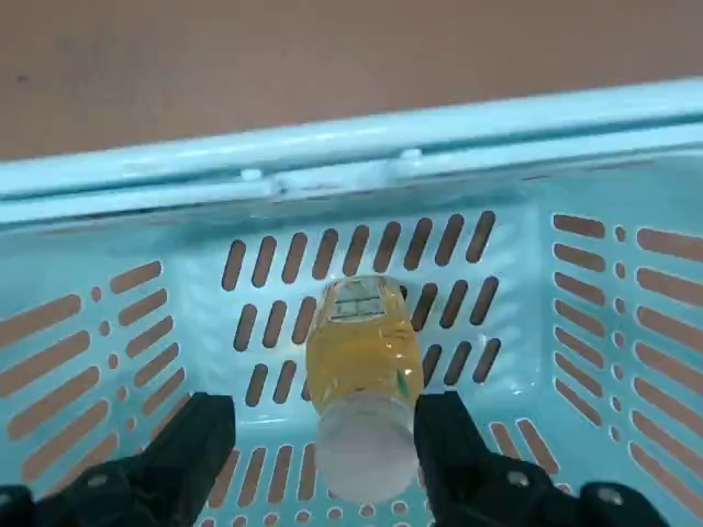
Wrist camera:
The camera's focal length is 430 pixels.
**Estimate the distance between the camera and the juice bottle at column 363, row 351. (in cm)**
19.7 cm

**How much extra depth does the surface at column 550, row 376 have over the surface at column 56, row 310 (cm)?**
10.9 cm

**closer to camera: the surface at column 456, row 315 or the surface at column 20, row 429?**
the surface at column 20, row 429

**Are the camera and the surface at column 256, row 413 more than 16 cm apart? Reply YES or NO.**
YES

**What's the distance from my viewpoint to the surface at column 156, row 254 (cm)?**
27.8 cm

